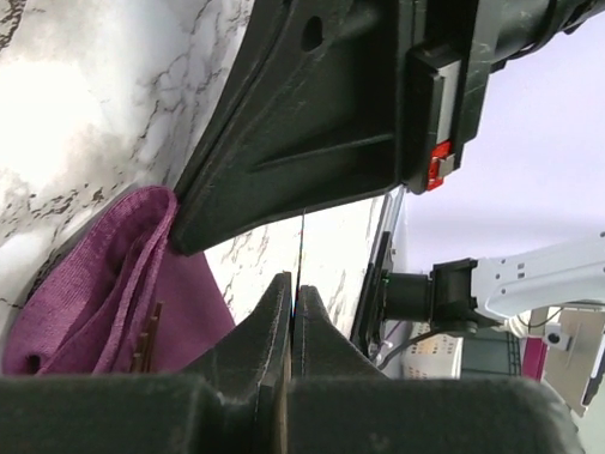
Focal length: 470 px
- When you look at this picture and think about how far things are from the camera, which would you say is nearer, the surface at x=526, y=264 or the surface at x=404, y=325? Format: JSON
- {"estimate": "surface at x=526, y=264"}
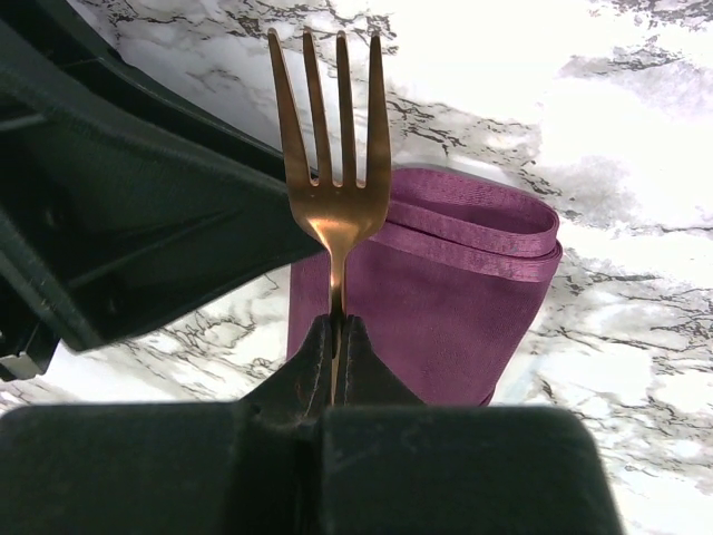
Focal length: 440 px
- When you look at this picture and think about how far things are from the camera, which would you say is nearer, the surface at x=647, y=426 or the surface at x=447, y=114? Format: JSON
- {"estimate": "surface at x=447, y=114"}
